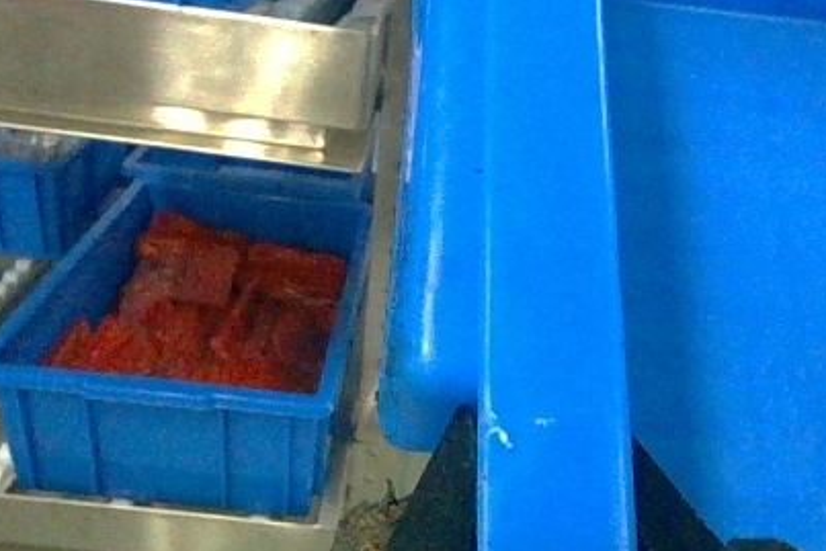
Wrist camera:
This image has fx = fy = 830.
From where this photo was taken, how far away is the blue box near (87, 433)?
The camera is 79.7cm from the blue box near (87, 433).

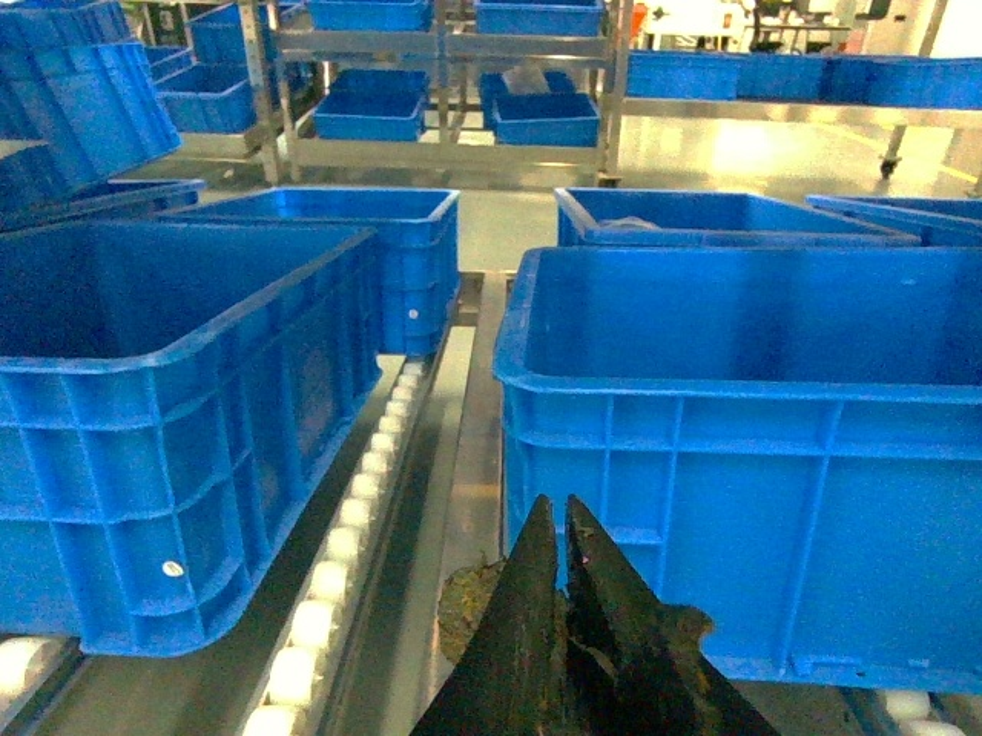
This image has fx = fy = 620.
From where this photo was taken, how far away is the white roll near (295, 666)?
The camera is 32.3cm from the white roll near (295, 666).

